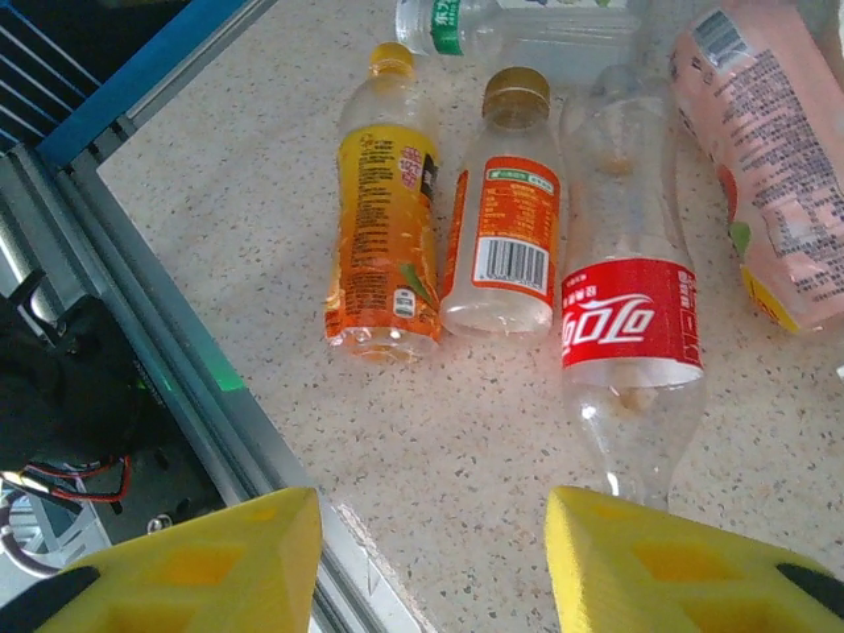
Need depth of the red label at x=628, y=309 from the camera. 223 millimetres.
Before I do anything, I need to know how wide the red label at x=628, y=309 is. 57 millimetres.
